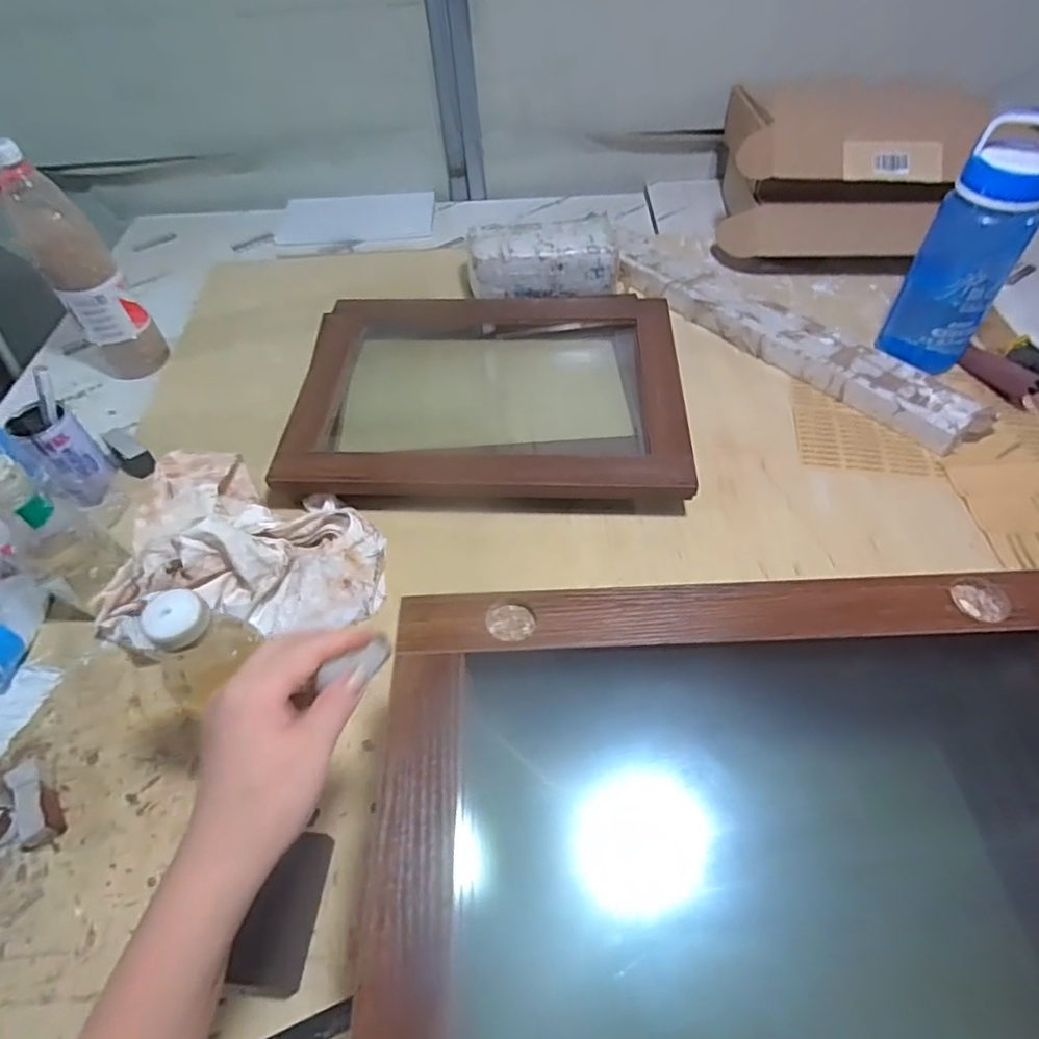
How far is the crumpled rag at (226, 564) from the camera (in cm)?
63.3
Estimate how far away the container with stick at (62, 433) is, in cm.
71.8
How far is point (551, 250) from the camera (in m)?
0.884
